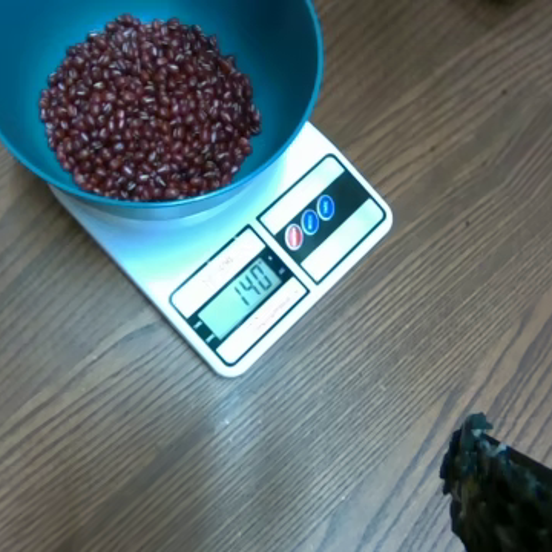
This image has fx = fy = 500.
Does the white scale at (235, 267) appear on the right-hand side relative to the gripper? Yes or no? yes
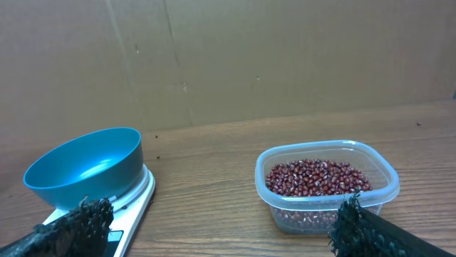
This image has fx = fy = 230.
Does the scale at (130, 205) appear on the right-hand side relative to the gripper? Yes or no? no
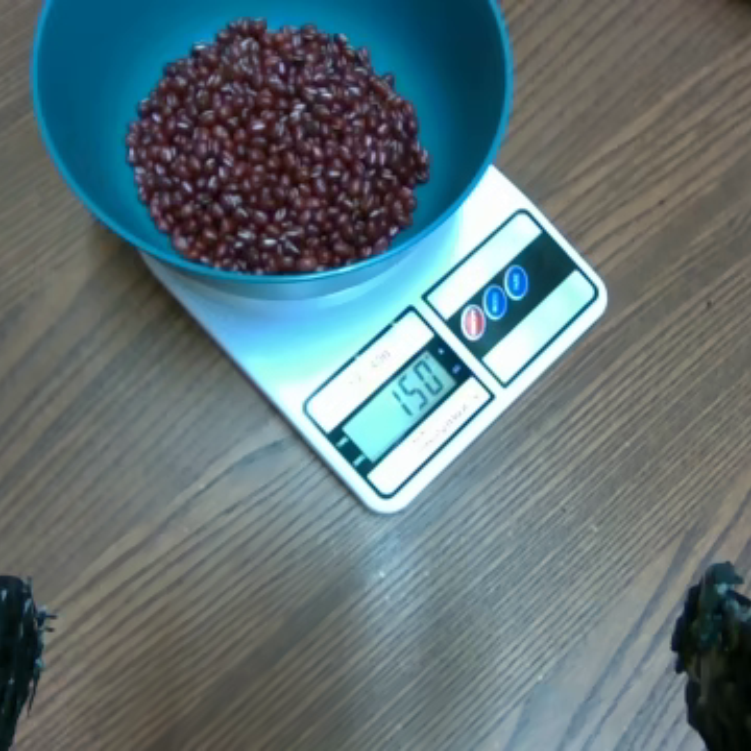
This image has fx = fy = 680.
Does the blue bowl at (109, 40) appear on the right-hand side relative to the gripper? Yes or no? no
